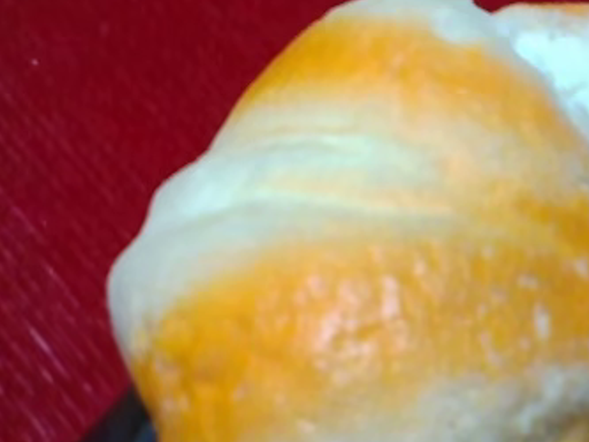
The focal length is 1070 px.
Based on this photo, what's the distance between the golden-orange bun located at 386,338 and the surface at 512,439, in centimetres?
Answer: 1.3 cm.
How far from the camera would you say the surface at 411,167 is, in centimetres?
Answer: 9.2 cm.
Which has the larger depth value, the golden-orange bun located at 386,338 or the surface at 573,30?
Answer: The surface at 573,30.
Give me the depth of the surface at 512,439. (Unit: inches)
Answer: 3.3 in.
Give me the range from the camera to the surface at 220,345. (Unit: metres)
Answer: 0.086 m.
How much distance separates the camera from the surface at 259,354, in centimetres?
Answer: 8.4 cm.
